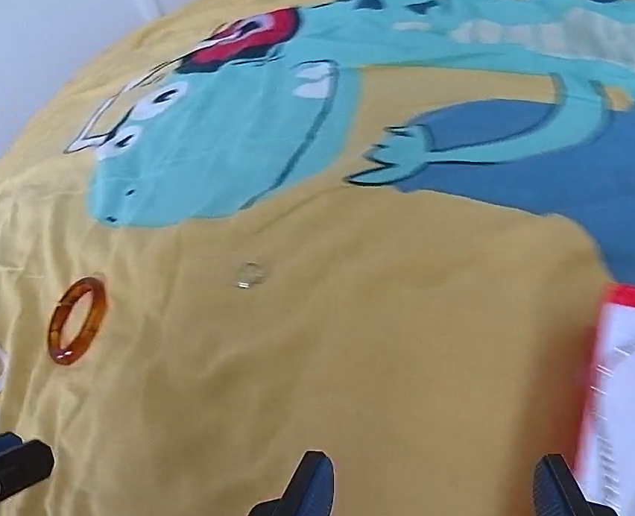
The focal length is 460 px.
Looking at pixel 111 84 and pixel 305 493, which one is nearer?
pixel 305 493

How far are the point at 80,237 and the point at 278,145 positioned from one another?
21.5 centimetres

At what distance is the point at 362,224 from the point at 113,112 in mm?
510

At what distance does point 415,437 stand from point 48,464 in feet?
0.59

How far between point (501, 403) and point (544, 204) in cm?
13.4

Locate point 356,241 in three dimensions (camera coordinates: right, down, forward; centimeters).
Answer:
(2.5, -1.0, 29.1)

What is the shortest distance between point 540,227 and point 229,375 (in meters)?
0.20

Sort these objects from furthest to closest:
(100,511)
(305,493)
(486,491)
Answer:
(100,511), (486,491), (305,493)

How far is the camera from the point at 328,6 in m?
0.60

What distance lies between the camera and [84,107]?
0.71m

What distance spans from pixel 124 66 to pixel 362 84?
60.1cm

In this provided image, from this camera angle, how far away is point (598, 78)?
331mm

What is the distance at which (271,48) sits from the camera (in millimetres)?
558

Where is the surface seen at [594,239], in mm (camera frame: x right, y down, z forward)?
(157, -16, 231)

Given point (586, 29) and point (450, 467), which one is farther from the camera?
point (586, 29)

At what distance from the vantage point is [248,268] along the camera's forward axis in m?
0.31

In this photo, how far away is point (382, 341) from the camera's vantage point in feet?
0.79

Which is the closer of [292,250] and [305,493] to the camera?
[305,493]

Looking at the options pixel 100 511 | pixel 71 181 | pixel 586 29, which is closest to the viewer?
pixel 100 511

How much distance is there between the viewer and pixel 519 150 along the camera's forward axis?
29.7 centimetres

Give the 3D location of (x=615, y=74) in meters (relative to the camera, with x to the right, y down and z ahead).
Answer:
(0.250, -0.181, 0.329)

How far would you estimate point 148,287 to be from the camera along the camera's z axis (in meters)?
0.33

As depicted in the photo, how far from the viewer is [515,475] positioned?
0.565 ft
